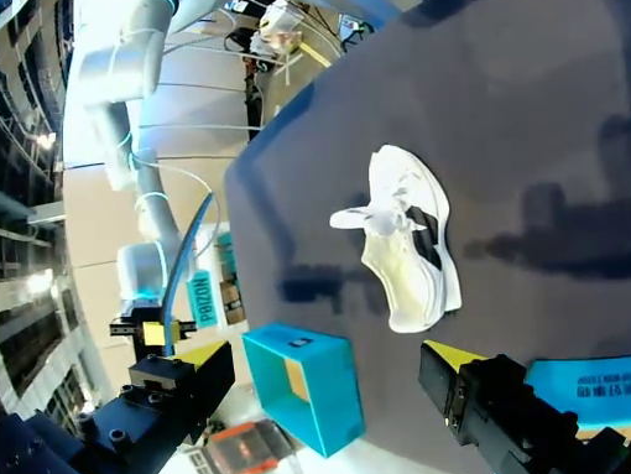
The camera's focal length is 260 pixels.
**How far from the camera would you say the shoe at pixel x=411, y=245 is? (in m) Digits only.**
0.32

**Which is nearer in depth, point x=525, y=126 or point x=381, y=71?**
point x=525, y=126

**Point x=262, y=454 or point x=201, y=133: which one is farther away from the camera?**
point x=262, y=454

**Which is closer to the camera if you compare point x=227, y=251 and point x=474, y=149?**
point x=474, y=149

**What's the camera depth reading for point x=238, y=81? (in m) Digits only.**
2.38

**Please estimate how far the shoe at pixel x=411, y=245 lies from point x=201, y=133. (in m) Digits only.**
2.34

